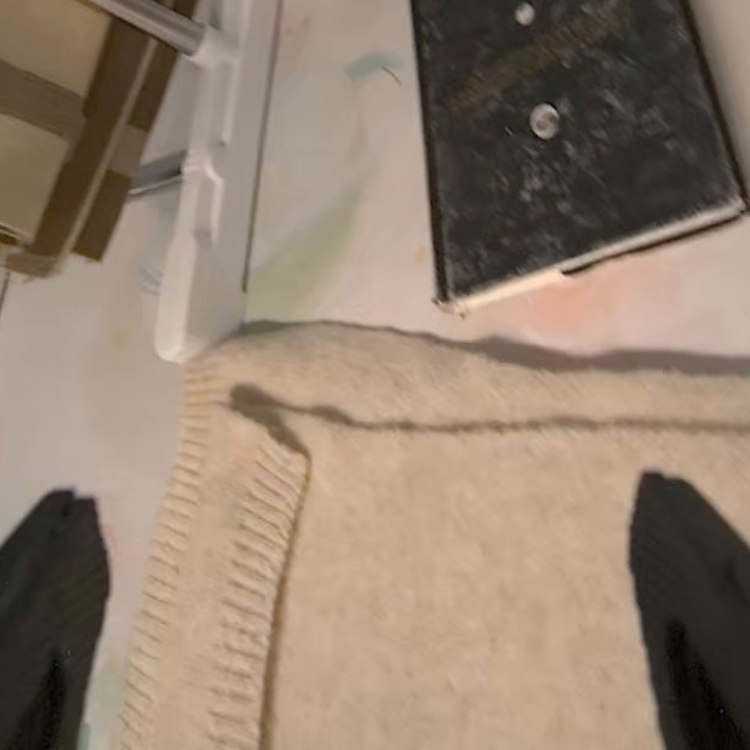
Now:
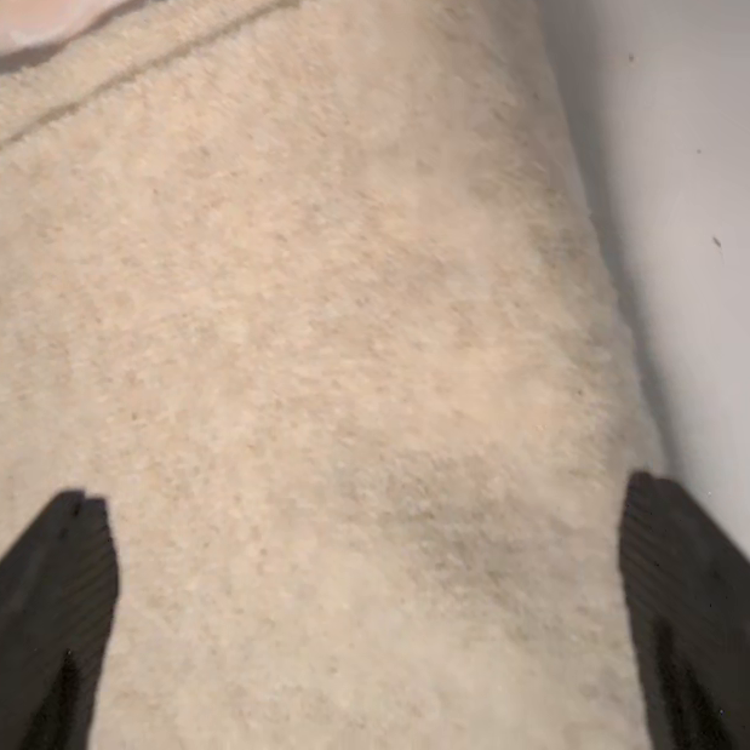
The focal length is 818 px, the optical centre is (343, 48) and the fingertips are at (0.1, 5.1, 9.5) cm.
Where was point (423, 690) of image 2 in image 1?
out of view
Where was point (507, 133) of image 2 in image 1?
out of view
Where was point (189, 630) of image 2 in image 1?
out of view
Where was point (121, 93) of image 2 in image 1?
[643, 436]
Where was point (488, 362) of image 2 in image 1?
out of view
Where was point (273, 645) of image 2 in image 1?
out of view
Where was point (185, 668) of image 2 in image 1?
out of view
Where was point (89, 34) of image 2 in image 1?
[608, 368]
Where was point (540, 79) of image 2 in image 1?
out of view
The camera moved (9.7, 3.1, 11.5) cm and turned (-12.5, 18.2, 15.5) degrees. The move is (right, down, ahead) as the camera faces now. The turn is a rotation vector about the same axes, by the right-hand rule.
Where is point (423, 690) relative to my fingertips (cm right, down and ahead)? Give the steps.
Match in image 1: out of view, so can't triangulate
Depth by eye ≈ 18.2 cm
Right of the camera ≈ 1.8 cm
Down from the camera ≈ 13.3 cm
Offset = (right, down, depth) − fingertips = (1.8, 13.3, 18.2) − (0.1, 5.1, 9.5) = (1.7, 8.2, 8.7) cm
Between the fingers? no
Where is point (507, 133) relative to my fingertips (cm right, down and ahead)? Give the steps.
Match in image 1: out of view, so can't triangulate
Depth by eye ≈ 17.0 cm
Right of the camera ≈ 3.4 cm
Down from the camera ≈ 1.6 cm
Offset = (right, down, depth) − fingertips = (3.4, 1.6, 17.0) − (0.1, 5.1, 9.5) = (3.3, -3.5, 7.5) cm
Between the fingers? no
